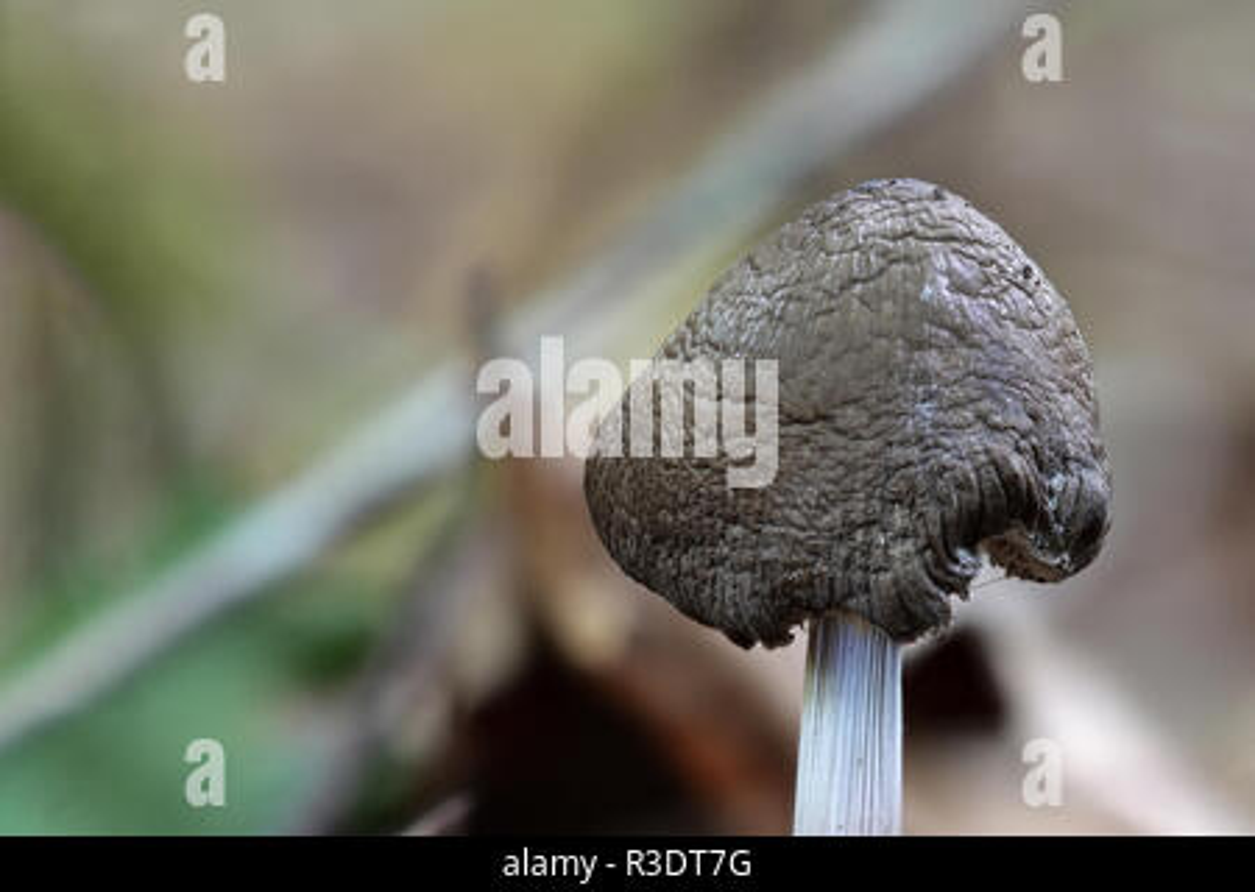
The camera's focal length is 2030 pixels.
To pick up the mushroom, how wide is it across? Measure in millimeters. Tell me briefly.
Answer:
Maybe 23 mm.
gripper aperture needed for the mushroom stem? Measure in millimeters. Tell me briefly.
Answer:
Approximately 5 mm.
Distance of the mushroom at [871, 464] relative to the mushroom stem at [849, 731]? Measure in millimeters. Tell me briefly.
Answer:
Looks like 15 mm.
